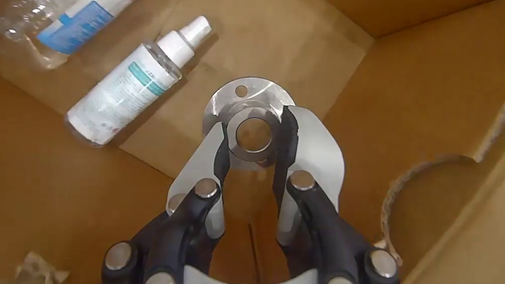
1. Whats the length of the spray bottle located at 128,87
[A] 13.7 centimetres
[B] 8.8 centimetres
A
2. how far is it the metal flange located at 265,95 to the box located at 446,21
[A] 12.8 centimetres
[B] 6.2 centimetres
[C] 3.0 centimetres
A
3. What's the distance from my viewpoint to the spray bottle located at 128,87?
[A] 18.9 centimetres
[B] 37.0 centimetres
A
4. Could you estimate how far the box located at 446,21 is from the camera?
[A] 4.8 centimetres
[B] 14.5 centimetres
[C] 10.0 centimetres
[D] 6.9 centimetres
B
